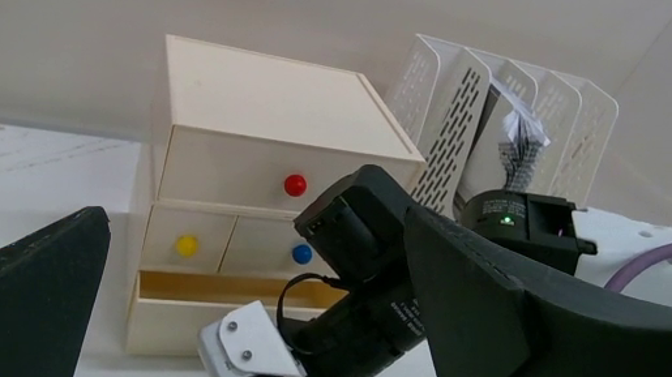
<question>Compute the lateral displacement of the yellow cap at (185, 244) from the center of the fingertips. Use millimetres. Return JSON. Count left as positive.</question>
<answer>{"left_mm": 70}</answer>
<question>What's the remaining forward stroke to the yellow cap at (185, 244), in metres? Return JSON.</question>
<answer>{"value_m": 0.144}</answer>
